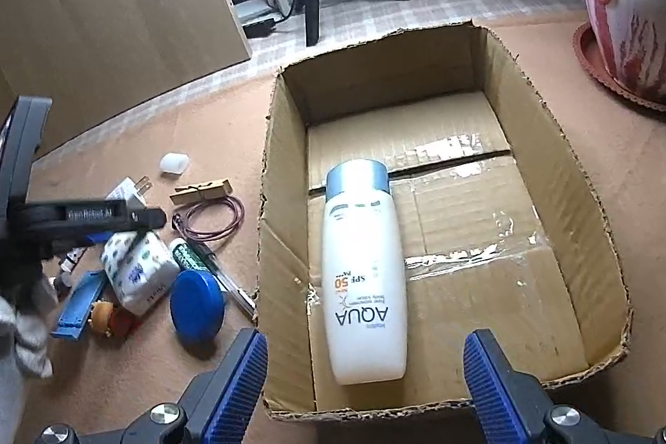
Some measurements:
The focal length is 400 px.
With a barrier placed midway between the blue lid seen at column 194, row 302 and the white AQUA bottle seen at column 363, row 262, which side of it in the image, right or left, would the arm reach to grab the white AQUA bottle seen at column 363, row 262?
A: left
B: right

B

On a crowded shelf, which would be harder to squeeze into a gap, the cardboard box seen at column 507, row 241 or the white AQUA bottle seen at column 363, row 262?
A: the white AQUA bottle
B: the cardboard box

B

When grasped by the same hand, would the cardboard box seen at column 507, row 241 stick out less far from the fingers than the white AQUA bottle seen at column 363, row 262?
A: no
B: yes

A

If the blue lid were pushed sideways toward the image's middle, would it go left or right?
A: right
B: left

A

